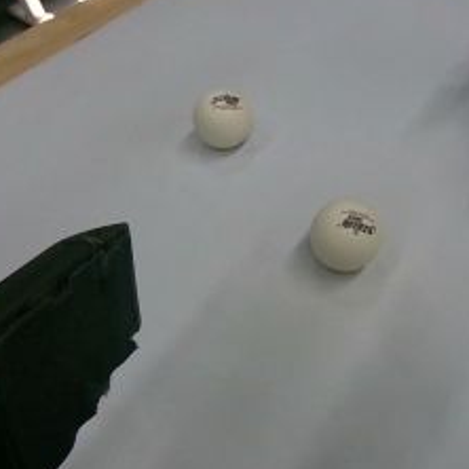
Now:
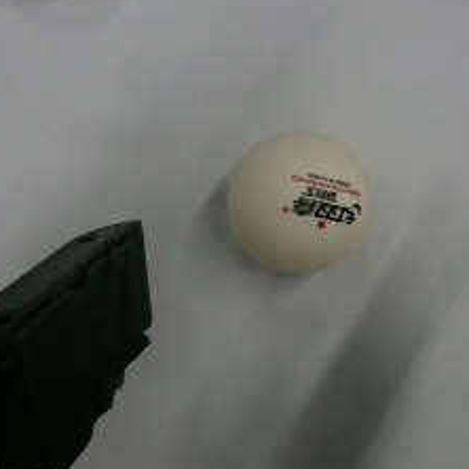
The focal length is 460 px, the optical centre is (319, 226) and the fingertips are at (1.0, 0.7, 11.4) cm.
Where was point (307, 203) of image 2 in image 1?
[348, 222]
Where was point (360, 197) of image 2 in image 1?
[374, 223]
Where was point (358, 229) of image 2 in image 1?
[376, 239]
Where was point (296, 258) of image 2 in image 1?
[344, 252]
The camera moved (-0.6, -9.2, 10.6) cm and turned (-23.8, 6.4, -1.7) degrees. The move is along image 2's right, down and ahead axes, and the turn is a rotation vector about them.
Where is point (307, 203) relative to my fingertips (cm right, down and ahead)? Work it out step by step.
In image 1: (348, 222)
Lens distortion: small
Corrected for the turn = (348, 222) rotated by (23.8, -6.4, 1.7) degrees = (299, 18)
Disparity in y = 18 - 203 = -185 px
Pixels from centre = 18 - 226 = -208 px
Depth = (focal length * move down - pixels from centre * move ahead) / disparity = (460 * (-9.2) - (-208) * 10.6) / (-185) = (-4232 - (-2204.8)) / (-185) = -2027.2 / (-185) = 11.0 cm
Right of the camera = (x - centre x) * depth / focal length = (307 - 319) * 11.0 / 460 = -0.3 cm
Down from the camera = (y - centre y) * depth / focal length = (203 - 226) * 11.0 / 460 = -0.6 cm
From the fingertips = (right, down, depth) - fingertips = (-0.3, -0.6, 11.0) - (1.0, 0.7, 11.4) = (-1.3, -1.3, -0.4) cm
Between the fingers? maybe
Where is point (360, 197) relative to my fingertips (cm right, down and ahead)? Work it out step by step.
In image 1: (374, 223)
Lens distortion: small
Corrected for the turn = (374, 223) rotated by (23.8, -6.4, 1.7) degrees = (327, 21)
Disparity in y = 21 - 197 = -176 px
Pixels from centre = 21 - 226 = -205 px
Depth = (focal length * move down - pixels from centre * move ahead) / disparity = (460 * (-9.2) - (-205) * 10.6) / (-176) = (-4232 - (-2173)) / (-176) = -2059 / (-176) = 11.7 cm
Right of the camera = (x - centre x) * depth / focal length = (360 - 319) * 11.7 / 460 = 1.0 cm
Down from the camera = (y - centre y) * depth / focal length = (197 - 226) * 11.7 / 460 = -0.7 cm
From the fingertips = (right, down, depth) - fingertips = (1.0, -0.7, 11.7) - (1.0, 0.7, 11.4) = (0.0, -1.4, 0.3) cm
Between the fingers? maybe
